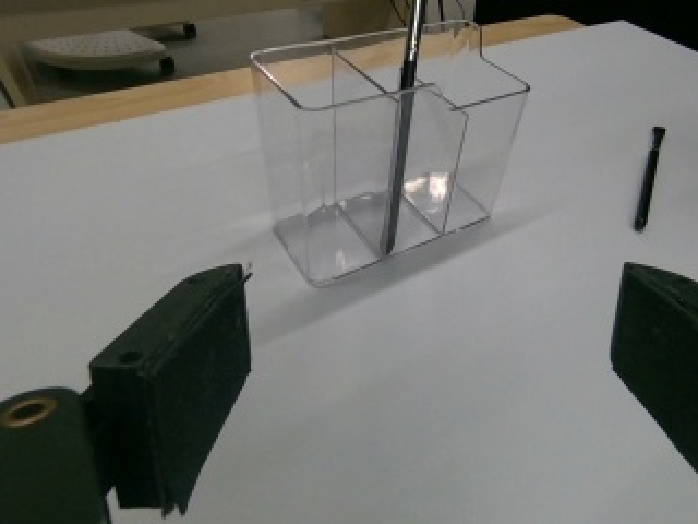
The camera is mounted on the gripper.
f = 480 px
> I'm wondering how far the spot at <230, 46> is from the spot at <3, 199>. Measure in millimeters.
1871
> Taking depth into account, what's the distance between the spot at <365, 245> and the spot at <570, 136> in millimeters?
226
> From where this photo was taken, how far away is the spot at <230, 46> in millimeters?
1950
> What is the distance between the spot at <350, 413> and the spot at <483, 422>, measured point to point in millimeters?
57
> For this image, determine the depth of the spot at <365, 245>. Measure in millimeters.
248
